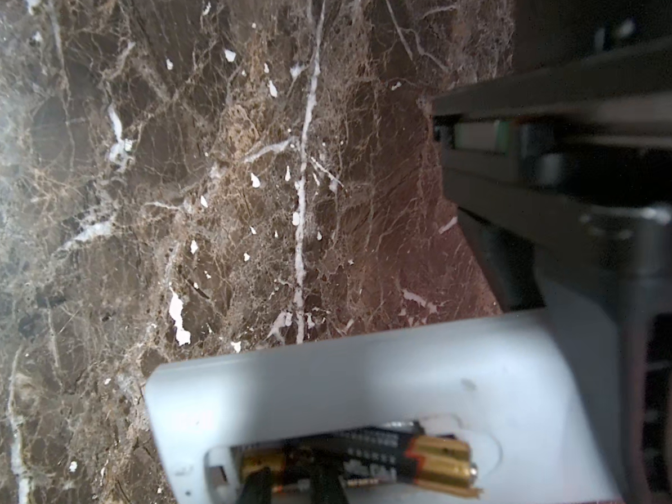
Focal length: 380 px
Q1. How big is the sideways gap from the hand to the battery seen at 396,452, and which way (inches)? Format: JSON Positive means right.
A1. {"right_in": 1.0}

